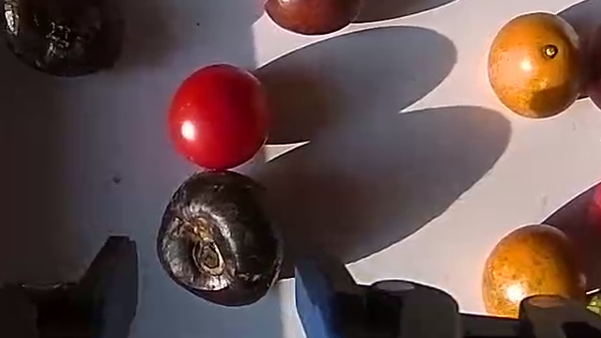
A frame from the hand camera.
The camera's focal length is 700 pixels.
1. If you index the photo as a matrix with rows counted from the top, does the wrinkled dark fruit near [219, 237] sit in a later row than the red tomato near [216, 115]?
yes
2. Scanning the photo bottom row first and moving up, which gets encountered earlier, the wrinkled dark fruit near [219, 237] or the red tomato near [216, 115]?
the wrinkled dark fruit
